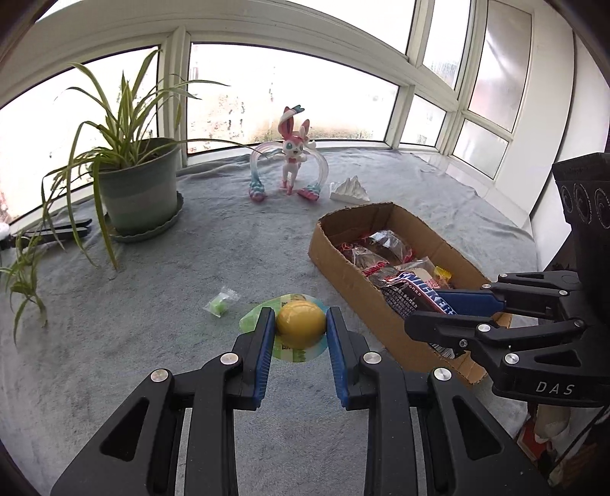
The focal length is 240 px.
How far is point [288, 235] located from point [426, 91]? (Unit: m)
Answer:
Approx. 1.064m
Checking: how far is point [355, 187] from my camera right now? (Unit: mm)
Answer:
Approx. 463mm
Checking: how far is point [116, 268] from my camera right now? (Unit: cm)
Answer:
Approx. 22.3cm
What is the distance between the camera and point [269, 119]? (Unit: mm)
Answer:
Approx. 564mm
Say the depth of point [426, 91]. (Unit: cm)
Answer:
Approx. 79.9cm
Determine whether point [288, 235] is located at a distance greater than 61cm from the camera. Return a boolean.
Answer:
False
